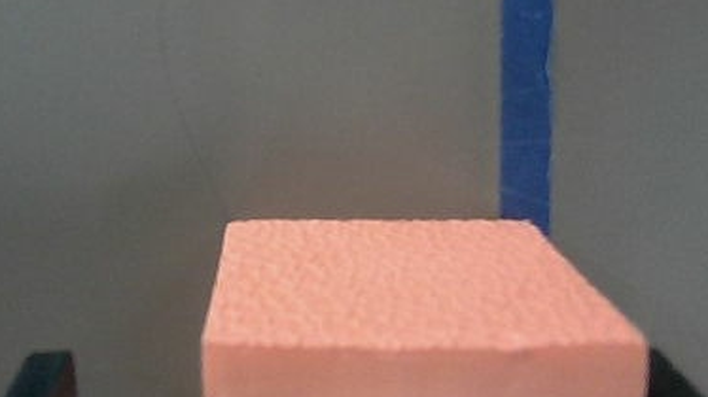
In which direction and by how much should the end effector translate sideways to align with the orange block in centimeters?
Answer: 1 to the right
